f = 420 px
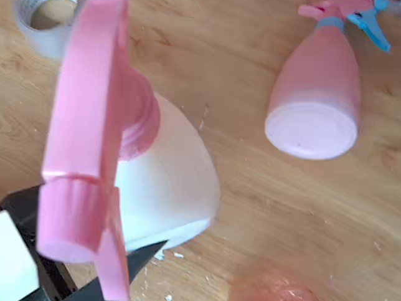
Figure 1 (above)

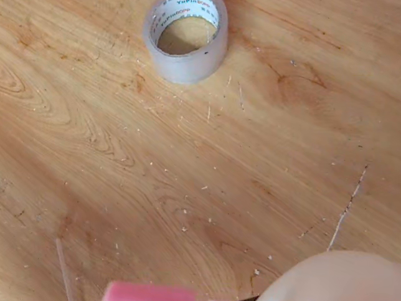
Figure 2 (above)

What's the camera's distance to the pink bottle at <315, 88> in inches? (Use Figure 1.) 16.9 inches
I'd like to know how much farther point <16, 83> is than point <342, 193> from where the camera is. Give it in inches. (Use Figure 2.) 3.2 inches
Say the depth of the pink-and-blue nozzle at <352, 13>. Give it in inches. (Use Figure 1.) 21.2 inches
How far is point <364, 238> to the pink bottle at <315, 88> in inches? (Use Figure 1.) 6.2 inches
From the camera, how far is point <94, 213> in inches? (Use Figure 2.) 18.1 inches
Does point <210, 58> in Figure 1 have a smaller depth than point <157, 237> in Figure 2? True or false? false
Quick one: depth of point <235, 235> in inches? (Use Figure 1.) 18.4 inches
